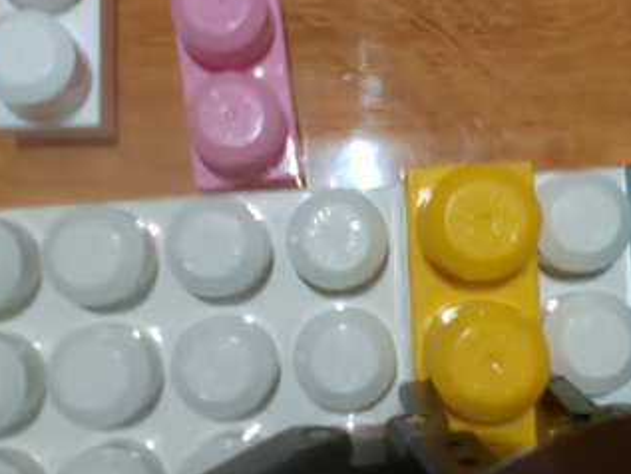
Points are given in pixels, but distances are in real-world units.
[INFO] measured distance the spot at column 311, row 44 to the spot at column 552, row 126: 7.8 centimetres
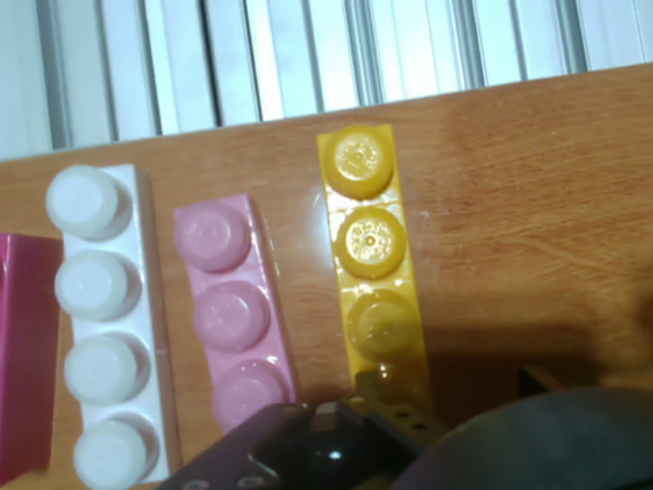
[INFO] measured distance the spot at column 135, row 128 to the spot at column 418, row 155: 12.5 centimetres
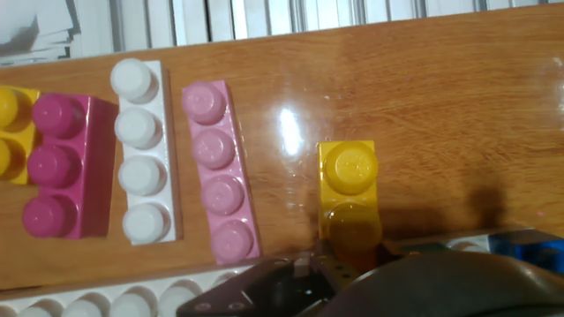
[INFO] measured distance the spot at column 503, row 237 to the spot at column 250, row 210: 16.5 centimetres
